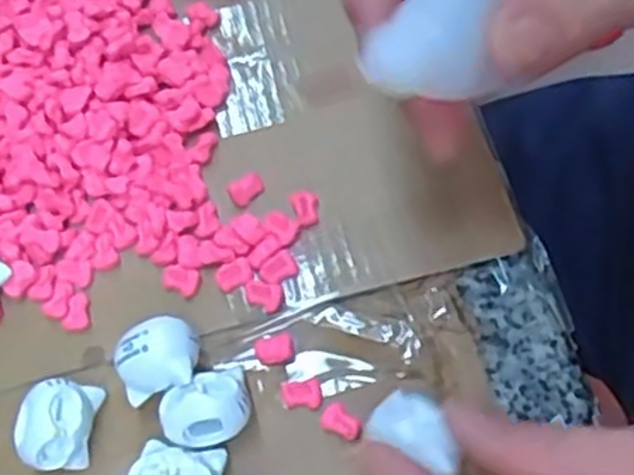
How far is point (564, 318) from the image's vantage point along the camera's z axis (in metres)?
0.268

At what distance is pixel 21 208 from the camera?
11.12 inches

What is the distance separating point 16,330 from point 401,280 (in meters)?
0.124

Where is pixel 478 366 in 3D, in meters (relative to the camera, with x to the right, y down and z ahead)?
(0.050, 0.040, 0.259)

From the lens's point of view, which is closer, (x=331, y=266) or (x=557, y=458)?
(x=557, y=458)

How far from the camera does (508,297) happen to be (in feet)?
0.889

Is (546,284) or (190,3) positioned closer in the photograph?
(546,284)

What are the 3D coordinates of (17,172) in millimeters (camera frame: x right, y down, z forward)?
(-100, -22, 283)

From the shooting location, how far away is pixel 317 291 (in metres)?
0.268

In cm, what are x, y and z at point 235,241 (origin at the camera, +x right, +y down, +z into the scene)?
(-2.6, 0.1, 27.3)

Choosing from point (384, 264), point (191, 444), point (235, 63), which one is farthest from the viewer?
point (235, 63)

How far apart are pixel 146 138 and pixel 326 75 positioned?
0.068 m

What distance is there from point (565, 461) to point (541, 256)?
0.091m

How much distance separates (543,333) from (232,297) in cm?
10.0

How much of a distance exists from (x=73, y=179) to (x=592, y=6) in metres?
0.173

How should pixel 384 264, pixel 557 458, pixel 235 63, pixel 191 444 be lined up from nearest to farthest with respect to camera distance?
pixel 557 458 < pixel 191 444 < pixel 384 264 < pixel 235 63

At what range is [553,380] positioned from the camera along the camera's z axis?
260 mm

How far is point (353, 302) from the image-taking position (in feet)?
0.878

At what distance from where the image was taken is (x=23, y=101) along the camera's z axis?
0.948ft

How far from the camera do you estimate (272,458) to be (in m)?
0.253

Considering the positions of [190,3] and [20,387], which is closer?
[20,387]

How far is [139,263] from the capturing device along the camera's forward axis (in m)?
0.277

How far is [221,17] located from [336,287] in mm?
115
